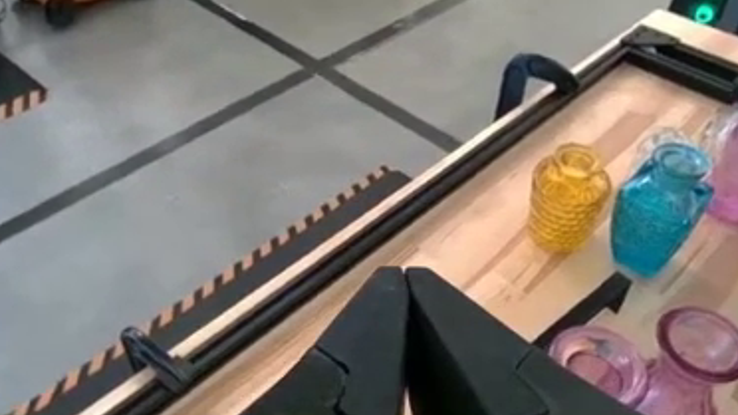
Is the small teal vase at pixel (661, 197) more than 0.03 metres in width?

yes

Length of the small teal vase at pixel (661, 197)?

0.132 metres

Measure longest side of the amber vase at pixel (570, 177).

0.105 metres

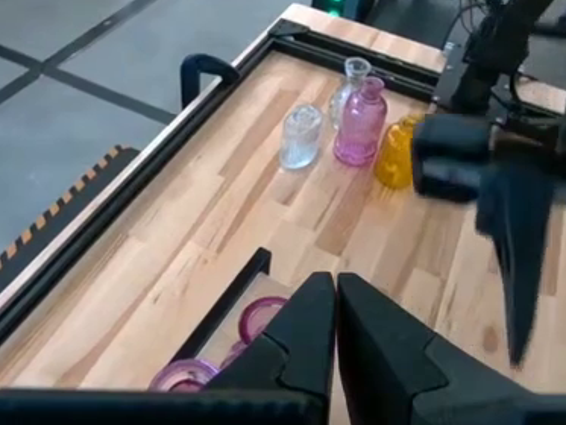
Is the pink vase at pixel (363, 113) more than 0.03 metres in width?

yes

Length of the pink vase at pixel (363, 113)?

0.127 metres

